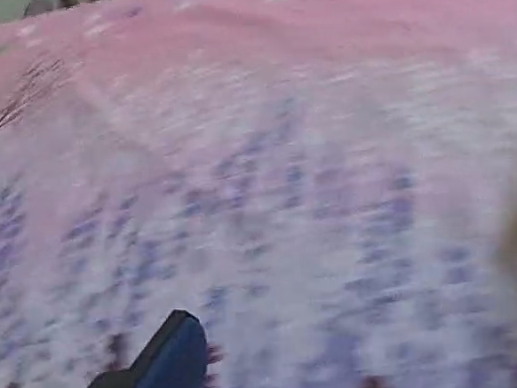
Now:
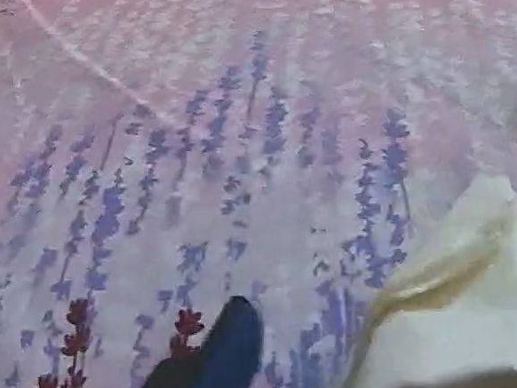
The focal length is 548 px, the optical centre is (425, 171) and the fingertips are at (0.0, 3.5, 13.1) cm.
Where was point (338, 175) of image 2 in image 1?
[349, 225]
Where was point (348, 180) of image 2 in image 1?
[358, 229]
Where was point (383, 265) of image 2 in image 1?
[383, 303]
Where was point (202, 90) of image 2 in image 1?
[233, 153]
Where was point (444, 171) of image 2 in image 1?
[446, 218]
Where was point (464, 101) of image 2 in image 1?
[471, 153]
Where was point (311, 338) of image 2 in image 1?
[315, 367]
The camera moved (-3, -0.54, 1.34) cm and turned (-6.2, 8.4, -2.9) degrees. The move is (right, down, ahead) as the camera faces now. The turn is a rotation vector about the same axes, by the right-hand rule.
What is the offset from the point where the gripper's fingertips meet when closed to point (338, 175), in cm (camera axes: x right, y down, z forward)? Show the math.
Match in image 1: (349, 225)
Lens distortion: small
Corrected for the turn = (349, 225) rotated by (6.2, -8.4, 2.9) degrees = (264, 160)
Disparity in x = 264 - 338 = -74 px
Pixels from centre = 264 - 425 = -161 px
Depth = (focal length · move right - pixels from centre · move ahead) / disparity = (548 · (-3) - (-161) · 1.34) / (-74) = (-1644 - (-215.74)) / (-74) = -1428.26 / (-74) = 19.3 cm
Right of the camera = (x - centre x) · depth / focal length = (338 - 425) · 19.3 / 548 = -3.1 cm
Down from the camera = (y - centre y) · depth / focal length = (175 - 171) · 19.3 / 548 = 0.1 cm
From the fingertips = (right, down, depth) - fingertips = (-3.1, 0.1, 19.3) - (0.0, 3.5, 13.1) = (-3.1, -3.4, 6.2) cm
If I closed now, would that point be between the fingertips? no
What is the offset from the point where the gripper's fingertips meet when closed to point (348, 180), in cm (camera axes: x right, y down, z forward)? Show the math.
Match in image 1: (358, 229)
Lens distortion: small
Corrected for the turn = (358, 229) rotated by (6.2, -8.4, 2.9) degrees = (273, 165)
Disparity in x = 273 - 348 = -75 px
Pixels from centre = 273 - 425 = -152 px
Depth = (focal length · move right - pixels from centre · move ahead) / disparity = (548 · (-3) - (-152) · 1.34) / (-75) = (-1644 - (-203.68)) / (-75) = -1440.32 / (-75) = 19.2 cm
Right of the camera = (x - centre x) · depth / focal length = (348 - 425) · 19.2 / 548 = -2.7 cm
Down from the camera = (y - centre y) · depth / focal length = (180 - 171) · 19.2 / 548 = 0.3 cm
From the fingertips = (right, down, depth) - fingertips = (-2.7, 0.3, 19.2) - (0.0, 3.5, 13.1) = (-2.7, -3.2, 6.1) cm
If I closed now, would that point be between the fingertips? no
